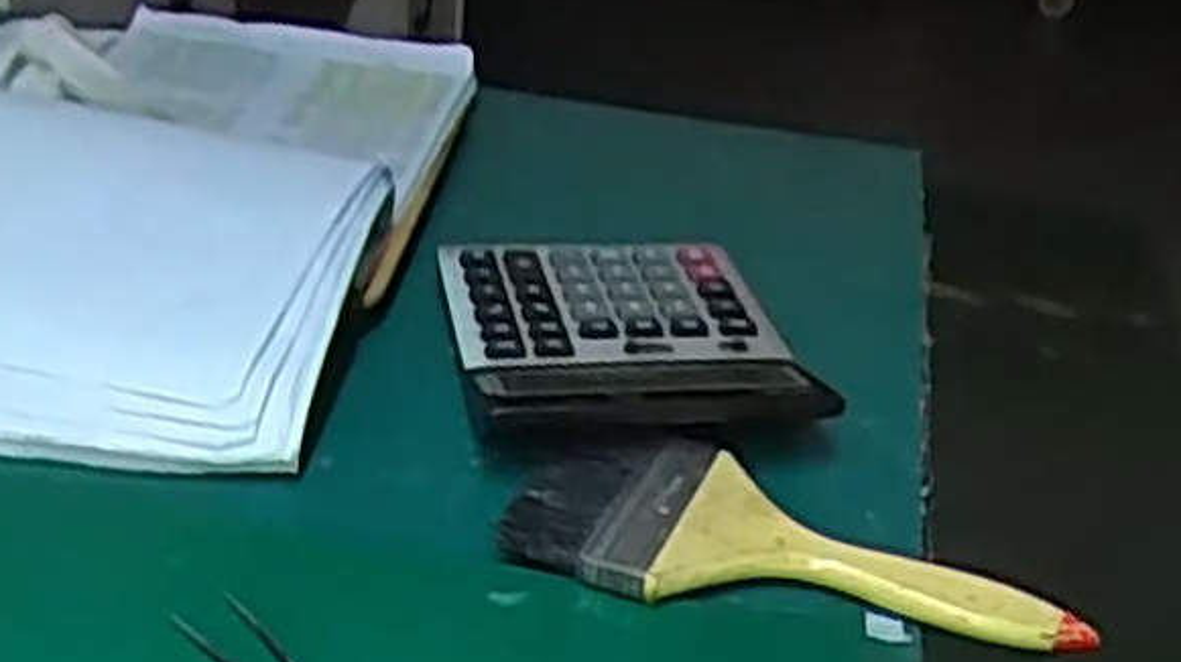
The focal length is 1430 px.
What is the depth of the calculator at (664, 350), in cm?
62.4
